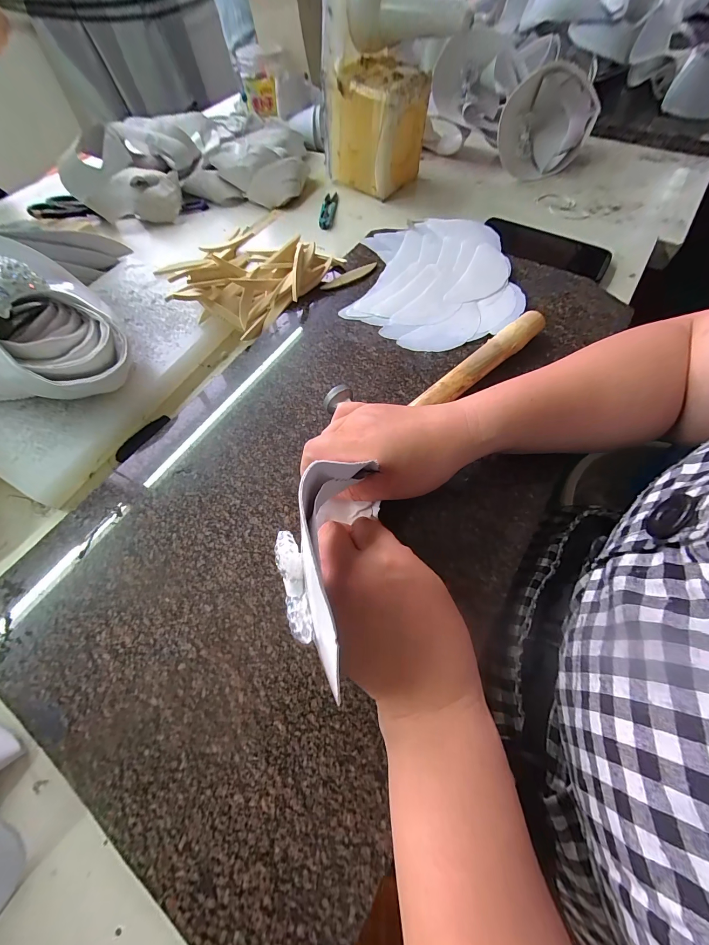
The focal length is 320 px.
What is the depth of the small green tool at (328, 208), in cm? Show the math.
Edge pixels: (332, 193), (324, 231)
True size across the line of sight ~ 6.0 cm
Apparent size = sqrt((332 - 324)**2 + (231 - 193)**2) = 39 px
Distance from the camera = focal length * true size / apparent size = 320 * 6.0 / 39 = 49.2 cm
